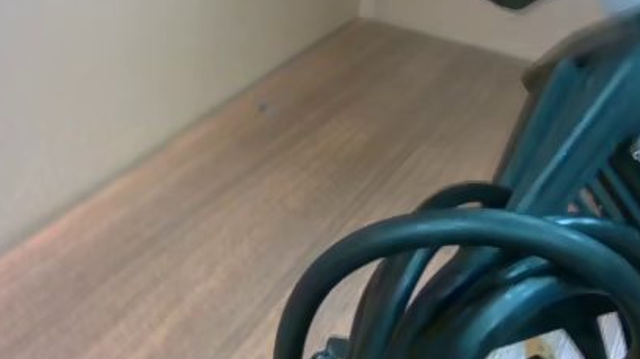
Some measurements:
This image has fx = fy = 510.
Depth comparison between the spot at column 200, row 201 and the spot at column 2, row 137: which is farther?

the spot at column 200, row 201

What is the depth value of the spot at column 32, row 228?

19.1 inches

Measure how much further back the spot at column 256, row 149 is relative to the spot at column 568, row 85.

18.1 inches

What's the spatial distance between the spot at column 256, row 149 and the spot at column 200, row 201?

4.0 inches

Need to know if the spot at column 171, row 130 is further from the camera than the spot at column 595, row 157. (Y/N)

Y

Estimate the real-world distance between the spot at column 2, row 137 and the spot at column 568, row 85.

17.5 inches

